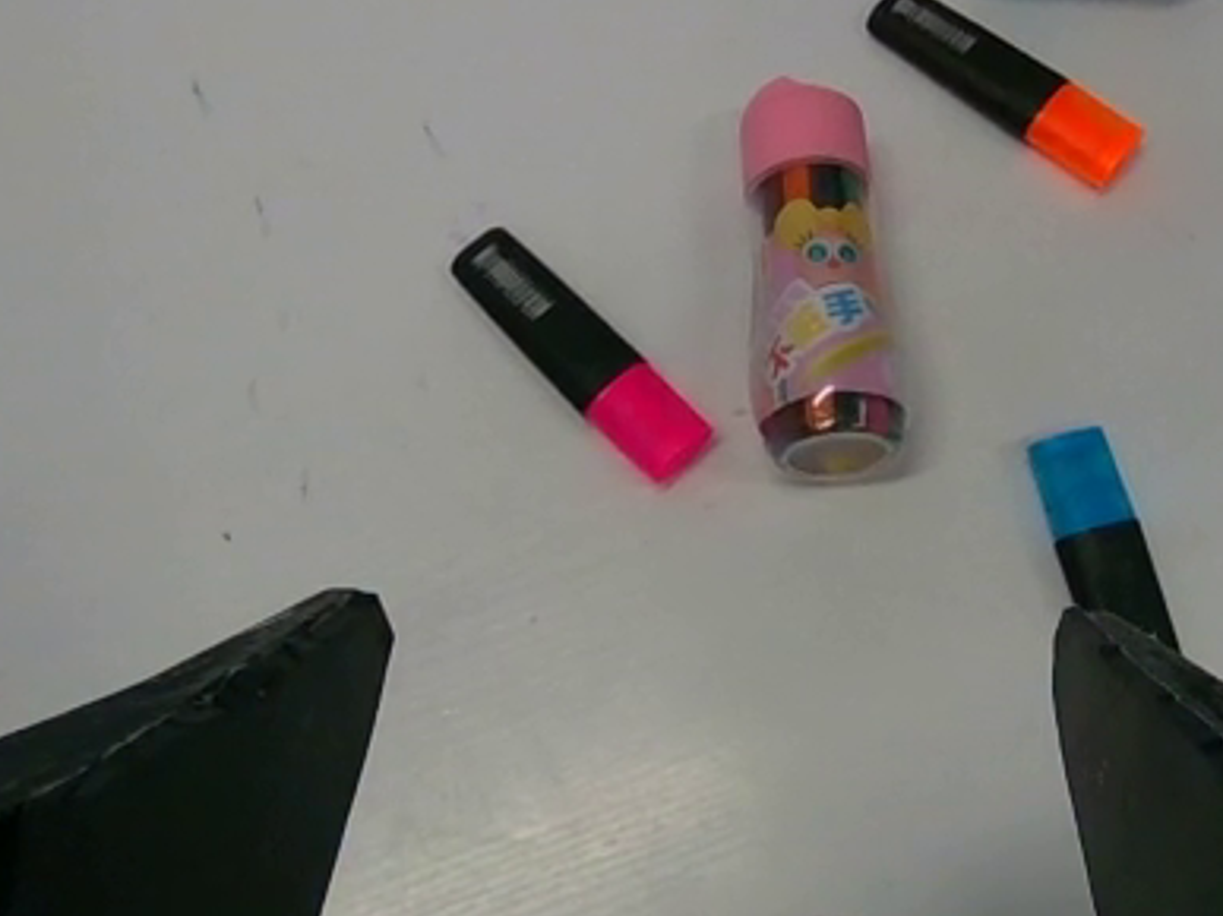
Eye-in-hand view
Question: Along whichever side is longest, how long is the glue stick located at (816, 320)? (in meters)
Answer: 0.132 m

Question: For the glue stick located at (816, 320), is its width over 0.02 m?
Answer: Yes

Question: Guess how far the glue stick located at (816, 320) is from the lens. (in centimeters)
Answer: 36.8 cm

